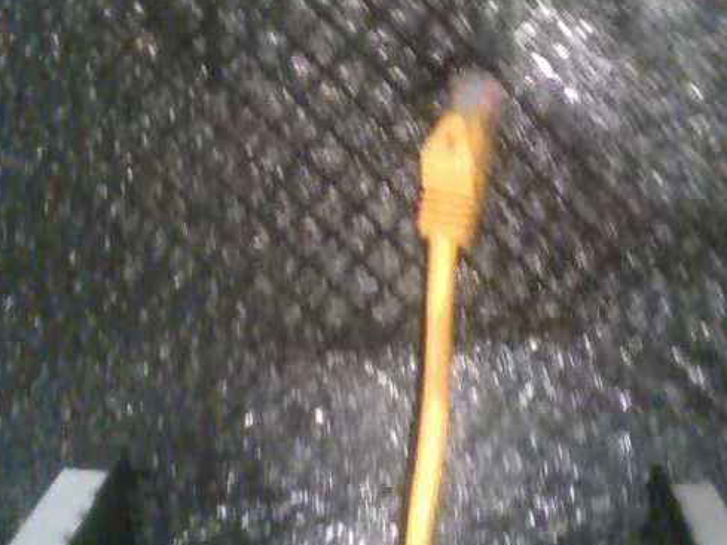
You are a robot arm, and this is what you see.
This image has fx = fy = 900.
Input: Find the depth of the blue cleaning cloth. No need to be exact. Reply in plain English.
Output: The camera can't see the blue cleaning cloth from here.
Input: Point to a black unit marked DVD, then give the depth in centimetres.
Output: There isn't a black unit marked DVD in this view.
Input: What's the distance between point column 516, row 321 and point column 83, row 156? No need to be exact. Reply in plain English.
Output: Somewhere around 11 cm.
Input: Camera distance of the plug? No need to be exact. Reply in plain English.
Output: 20 cm.
